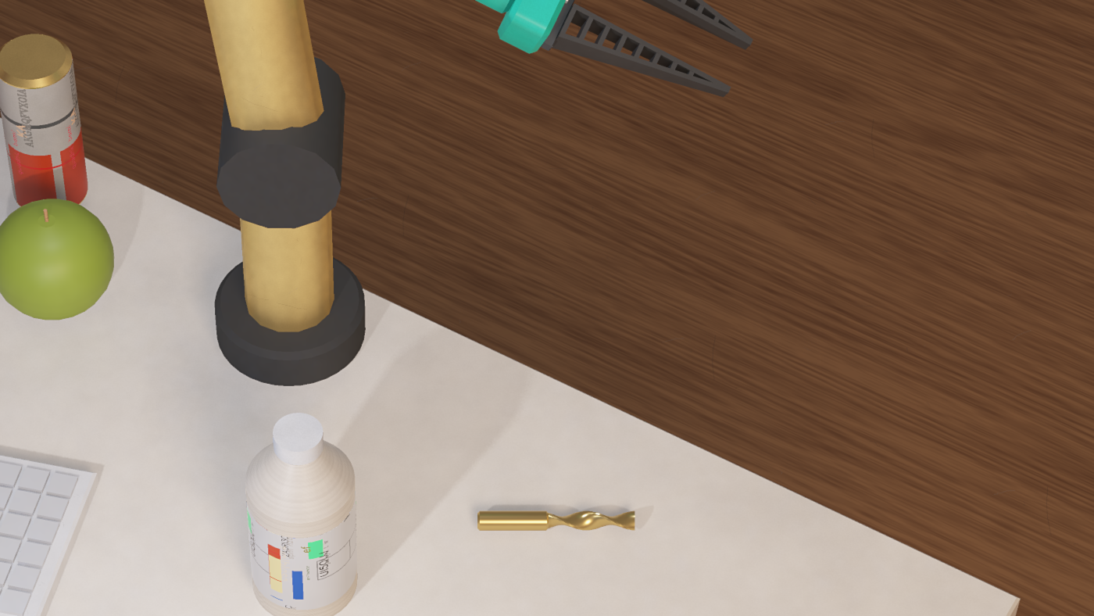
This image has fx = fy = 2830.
Query: In three-dimensional space, how far apart are the bottle at (302, 521) and the can at (41, 120), in feet?
Result: 1.3 ft
Query: From where this photo was taken, how far away is the can at (41, 120), in feet?
Result: 6.3 ft
Query: How far into the scene is the point at (152, 403), counting from the camera, in feet?
Result: 6.2 ft
Query: How far away does the bottle at (302, 521) sit from the point where this was shot, in feet?
Result: 5.6 ft
Query: Find the distance between the point at (280, 465) and the camera. I need it in feet.
Result: 5.6 ft
Query: How far does the camera sit from the point at (337, 561), in feet?
Result: 5.7 ft
